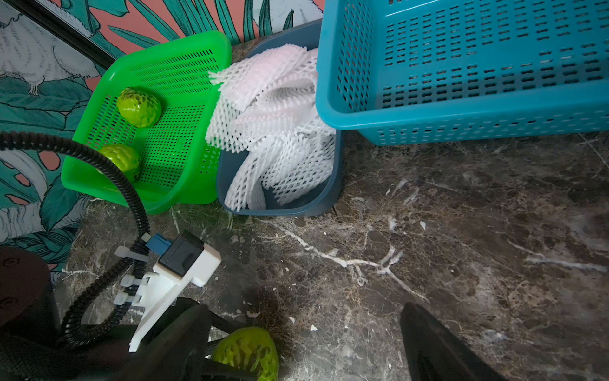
[INFO] end effector line-up move for the blue basket located at (x=441, y=70) (inches): right 6.7 / up 3.9
[INFO] fingertip plane to the blue basket located at (x=441, y=70) (inches): 9.4
